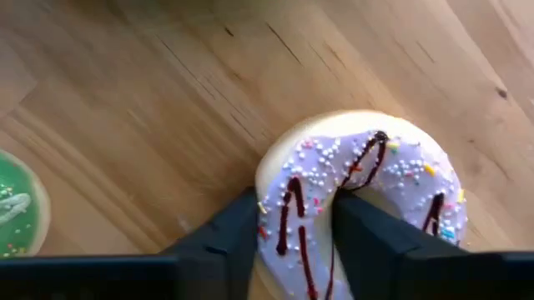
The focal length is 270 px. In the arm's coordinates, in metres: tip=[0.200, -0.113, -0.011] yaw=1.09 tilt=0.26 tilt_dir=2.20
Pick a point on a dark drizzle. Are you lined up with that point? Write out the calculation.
Dark drizzle: pixel (359, 187)
Spot straight below the gripper: (297, 196)
Offset right in the image ≈ 0.017 m
Offset up in the image ≈ 0.008 m
Image right, in the arm's axes = (cos(yaw), sin(yaw)) = (cos(1.09), sin(1.09)) = (0.462, 0.887)
Image up, in the arm's axes = (-sin(yaw), cos(yaw)) = (-0.887, 0.462)
Move = offset right × image right + offset up × image up = 0.017 × (0.462, 0.887) + 0.008 × (-0.887, 0.462) = (0.001, 0.019) m
New position = tip + move = (0.200, -0.113) + (0.001, 0.019) = (0.201, -0.094) m
Distance to move = √(0.001² + 0.019²) = 0.019 m
Lined up (within 0.02 m)? 0.019 < 0.02, so yes
